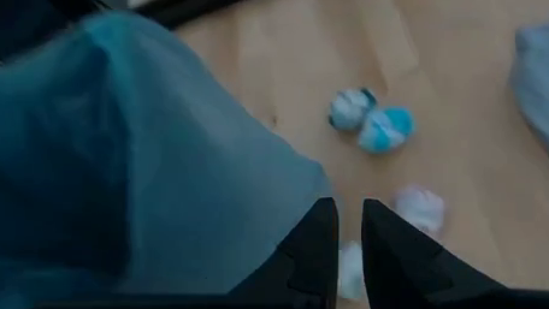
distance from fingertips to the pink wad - 10.2 in
